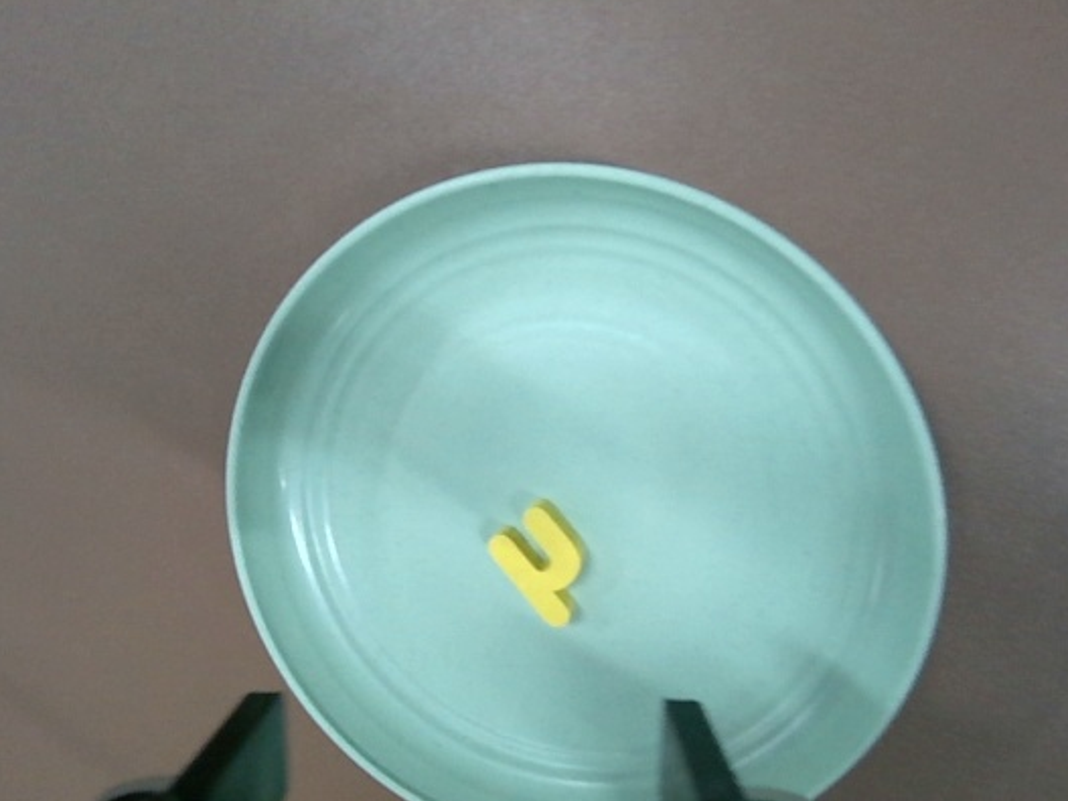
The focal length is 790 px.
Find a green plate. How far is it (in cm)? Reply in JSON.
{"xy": [590, 341], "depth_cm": 22.3}
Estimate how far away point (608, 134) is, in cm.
21.3
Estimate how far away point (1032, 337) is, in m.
0.198
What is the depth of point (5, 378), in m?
0.284
